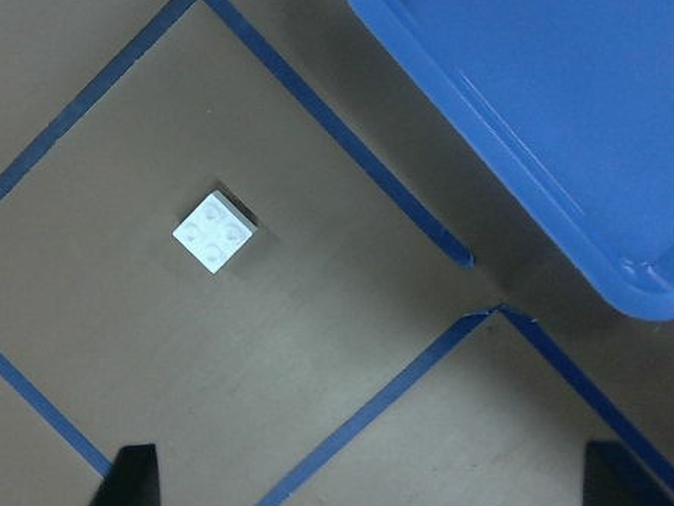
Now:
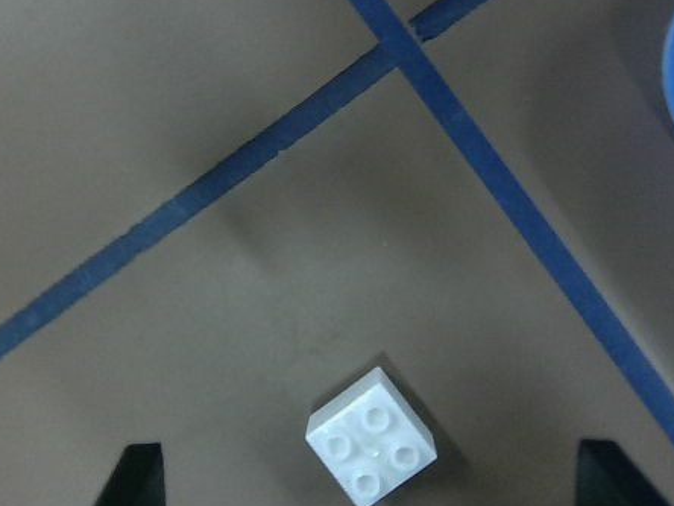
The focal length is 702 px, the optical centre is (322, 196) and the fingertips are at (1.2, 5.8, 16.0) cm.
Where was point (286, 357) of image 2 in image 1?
[159, 191]
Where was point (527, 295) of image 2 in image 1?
[301, 131]
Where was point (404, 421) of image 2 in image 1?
[229, 214]
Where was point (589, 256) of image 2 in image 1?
[335, 102]
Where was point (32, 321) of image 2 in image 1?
out of view
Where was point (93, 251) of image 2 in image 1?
[28, 142]
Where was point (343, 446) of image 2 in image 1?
[195, 235]
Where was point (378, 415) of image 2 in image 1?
[212, 212]
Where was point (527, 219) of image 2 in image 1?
[294, 83]
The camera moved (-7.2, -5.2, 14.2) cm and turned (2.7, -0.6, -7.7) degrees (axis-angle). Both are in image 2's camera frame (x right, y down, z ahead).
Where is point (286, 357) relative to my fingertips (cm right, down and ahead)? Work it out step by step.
Match in image 1: (159, 191)
Lens distortion: small
Corrected for the turn = (159, 191) rotated by (-2.7, 0.6, 7.7) degrees = (167, 203)
Shift in y = 203 - 357 = -154 px
Pixels from centre = 203 - 196 = 7 px
Depth = (focal length * move down - pixels from centre * move ahead) / shift = (702 * (-5.2) - 7 * 14.2) / (-154) = (-3650.4 - 99.4) / (-154) = -3749.8 / (-154) = 24.3 cm
Right of the camera = (x - centre x) * depth / focal length = (286 - 322) * 24.3 / 702 = -1.2 cm
Down from the camera = (y - centre y) * depth / focal length = (357 - 196) * 24.3 / 702 = 5.6 cm
From the fingertips = (right, down, depth) - fingertips = (-1.2, 5.6, 24.3) - (1.2, 5.8, 16.0) = (-2.4, -0.2, 8.3) cm
Is that point where the fingertips would close? no
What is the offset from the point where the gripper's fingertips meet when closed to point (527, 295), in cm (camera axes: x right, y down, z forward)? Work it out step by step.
Match in image 1: (301, 131)
Lens distortion: small
Corrected for the turn = (301, 131) rotated by (-2.7, 0.6, 7.7) degrees = (315, 162)
Shift in x = 315 - 527 = -212 px
Pixels from centre = 315 - 322 = -7 px
Depth = (focal length * move right - pixels from centre * move ahead) / shift = (702 * (-7.2) - (-7) * 14.2) / (-212) = (-5054.4 - (-99.4)) / (-212) = -4955 / (-212) = 23.4 cm
Right of the camera = (x - centre x) * depth / focal length = (527 - 322) * 23.4 / 702 = 6.8 cm
Down from the camera = (y - centre y) * depth / focal length = (295 - 196) * 23.4 / 702 = 3.3 cm
From the fingertips = (right, down, depth) - fingertips = (6.8, 3.3, 23.4) - (1.2, 5.8, 16.0) = (5.6, -2.5, 7.4) cm
Is that point where the fingertips would close? no
